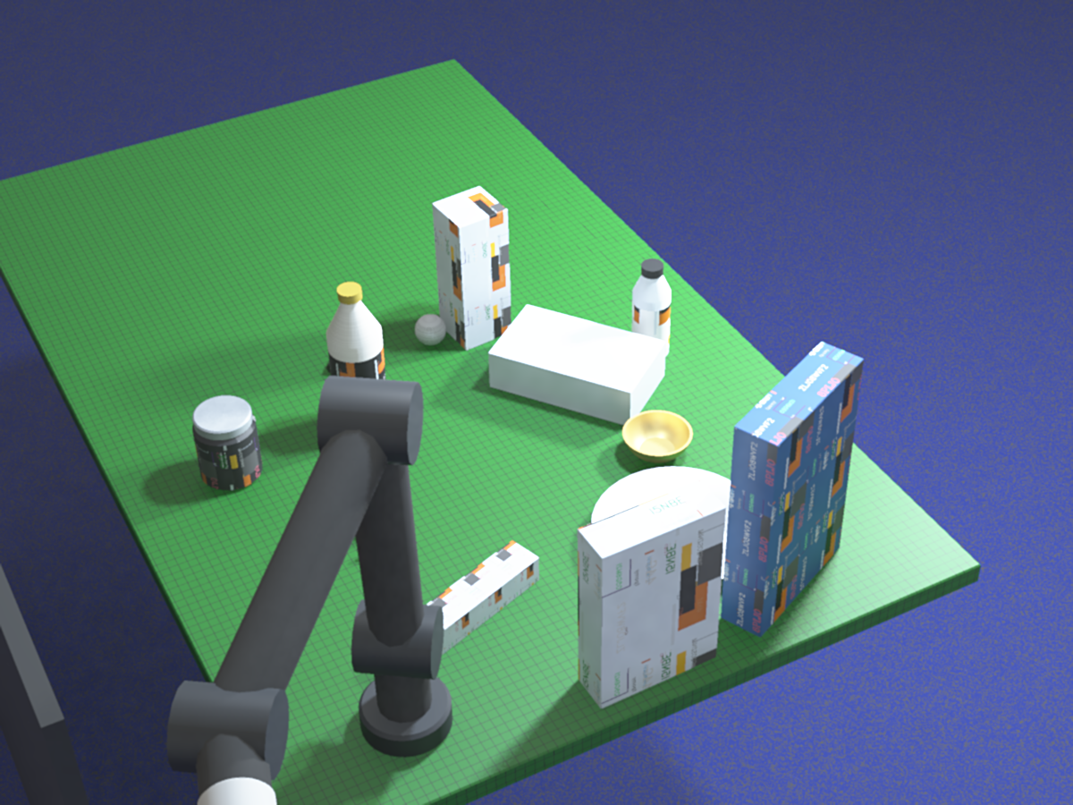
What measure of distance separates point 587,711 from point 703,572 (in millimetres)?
203

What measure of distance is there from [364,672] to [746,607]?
45.1 centimetres

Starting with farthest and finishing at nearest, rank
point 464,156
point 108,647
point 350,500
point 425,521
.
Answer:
point 108,647 → point 464,156 → point 425,521 → point 350,500

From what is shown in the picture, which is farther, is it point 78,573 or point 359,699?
point 78,573

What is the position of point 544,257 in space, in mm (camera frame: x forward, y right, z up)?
(2568, 13, 215)

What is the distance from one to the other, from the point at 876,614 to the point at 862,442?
1469 mm

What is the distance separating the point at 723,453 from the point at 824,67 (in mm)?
2643

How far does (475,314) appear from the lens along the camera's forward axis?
2369 mm

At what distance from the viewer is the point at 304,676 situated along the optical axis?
194.2 centimetres

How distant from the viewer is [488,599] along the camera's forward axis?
6.514 ft

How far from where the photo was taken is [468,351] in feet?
7.86

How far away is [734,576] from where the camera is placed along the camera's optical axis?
1.95 meters

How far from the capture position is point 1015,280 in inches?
152.09

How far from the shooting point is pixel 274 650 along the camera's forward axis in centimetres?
146.5

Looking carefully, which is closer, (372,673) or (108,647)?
(372,673)

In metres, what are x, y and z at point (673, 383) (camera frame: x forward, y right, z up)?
(2.333, 0.184, 0.026)

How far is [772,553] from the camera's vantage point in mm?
1899
